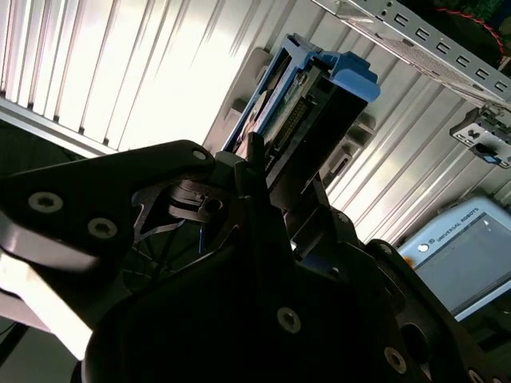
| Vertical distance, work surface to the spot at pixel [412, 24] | 0.17 m. |
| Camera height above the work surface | 0.46 m. |
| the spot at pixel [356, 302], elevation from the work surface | 0.41 m. |
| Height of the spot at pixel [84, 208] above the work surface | 0.41 m. |
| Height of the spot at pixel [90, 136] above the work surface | 0.00 m. |
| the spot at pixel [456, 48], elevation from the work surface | 0.18 m. |
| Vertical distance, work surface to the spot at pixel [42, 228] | 0.42 m. |
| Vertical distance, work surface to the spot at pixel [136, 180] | 0.39 m. |
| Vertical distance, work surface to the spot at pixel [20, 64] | 0.00 m. |
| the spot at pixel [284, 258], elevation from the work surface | 0.40 m. |
